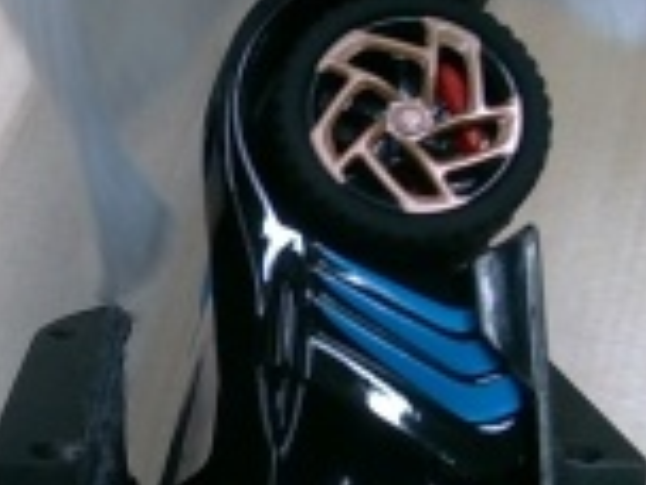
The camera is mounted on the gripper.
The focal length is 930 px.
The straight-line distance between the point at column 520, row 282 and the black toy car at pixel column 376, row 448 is 2cm.
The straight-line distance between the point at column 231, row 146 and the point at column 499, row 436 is 4cm.
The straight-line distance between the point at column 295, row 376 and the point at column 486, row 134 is 3cm.
